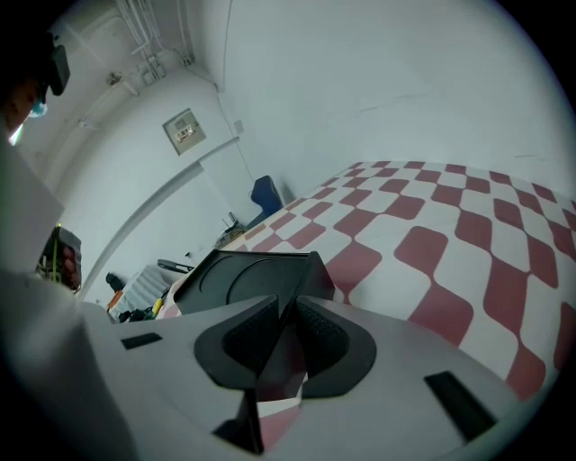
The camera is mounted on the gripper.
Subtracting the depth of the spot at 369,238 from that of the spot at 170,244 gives 159.7 cm.
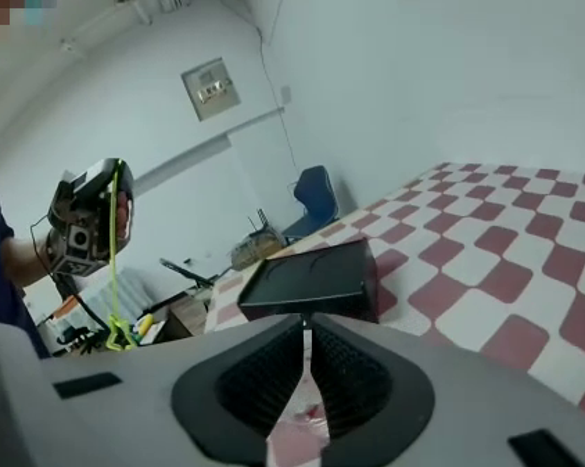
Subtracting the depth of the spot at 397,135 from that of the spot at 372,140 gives 20.9 cm.
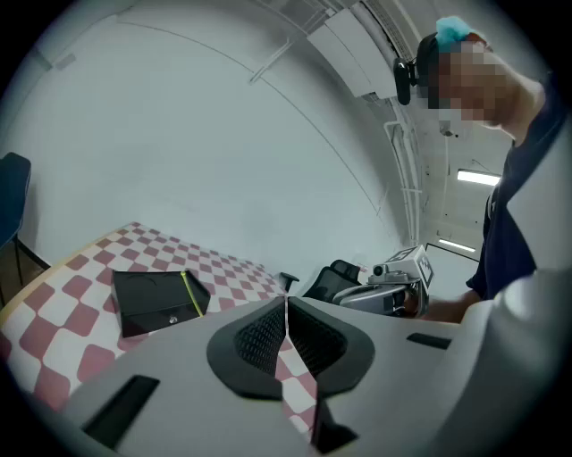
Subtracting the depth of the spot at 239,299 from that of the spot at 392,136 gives 69.4 cm.
